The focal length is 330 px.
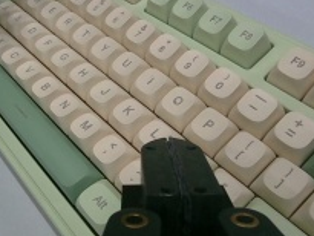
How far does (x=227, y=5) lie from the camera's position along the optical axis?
0.239 meters

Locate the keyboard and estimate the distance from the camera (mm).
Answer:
[106,45], 185 mm

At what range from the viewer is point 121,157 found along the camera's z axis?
143 mm

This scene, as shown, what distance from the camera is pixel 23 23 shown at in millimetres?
212

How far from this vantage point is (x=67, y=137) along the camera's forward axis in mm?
161

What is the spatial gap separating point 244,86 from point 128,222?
103 millimetres

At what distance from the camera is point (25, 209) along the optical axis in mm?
166

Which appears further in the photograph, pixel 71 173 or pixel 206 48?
pixel 206 48

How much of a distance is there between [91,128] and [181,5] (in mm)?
84

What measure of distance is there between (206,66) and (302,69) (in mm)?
41

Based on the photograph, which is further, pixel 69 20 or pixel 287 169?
pixel 69 20

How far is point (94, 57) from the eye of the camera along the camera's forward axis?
0.185 m

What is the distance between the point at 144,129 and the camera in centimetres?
14.9

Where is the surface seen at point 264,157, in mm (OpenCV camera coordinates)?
(42, 15, 132)

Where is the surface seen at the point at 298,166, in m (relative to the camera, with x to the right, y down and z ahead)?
(0.055, 0.019, 0.132)

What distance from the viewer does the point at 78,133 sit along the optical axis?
15.4 cm

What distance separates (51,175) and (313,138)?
0.363ft

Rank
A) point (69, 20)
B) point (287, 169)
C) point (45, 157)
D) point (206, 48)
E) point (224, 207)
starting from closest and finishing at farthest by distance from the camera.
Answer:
point (224, 207)
point (287, 169)
point (45, 157)
point (206, 48)
point (69, 20)
